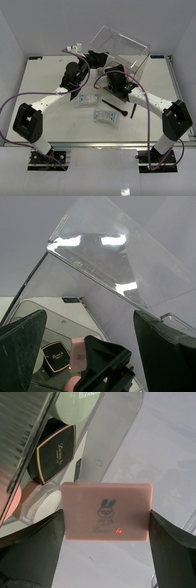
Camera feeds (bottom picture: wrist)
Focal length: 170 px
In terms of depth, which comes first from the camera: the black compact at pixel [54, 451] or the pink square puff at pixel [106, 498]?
the pink square puff

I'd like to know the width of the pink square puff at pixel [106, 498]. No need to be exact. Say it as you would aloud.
sixty-six millimetres

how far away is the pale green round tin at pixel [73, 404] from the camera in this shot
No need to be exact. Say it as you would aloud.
one hundred forty-eight millimetres

